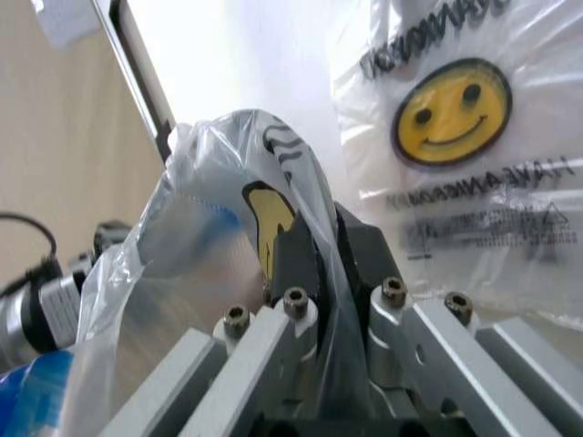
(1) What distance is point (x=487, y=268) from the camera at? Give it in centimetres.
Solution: 36.0 centimetres
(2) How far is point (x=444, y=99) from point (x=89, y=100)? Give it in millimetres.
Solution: 2070 millimetres
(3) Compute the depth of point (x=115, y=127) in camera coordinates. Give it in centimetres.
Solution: 187.3 centimetres
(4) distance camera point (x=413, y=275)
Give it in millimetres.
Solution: 443 millimetres
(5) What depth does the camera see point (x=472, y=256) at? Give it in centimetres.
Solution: 37.3 centimetres
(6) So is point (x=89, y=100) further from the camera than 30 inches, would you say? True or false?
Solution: true
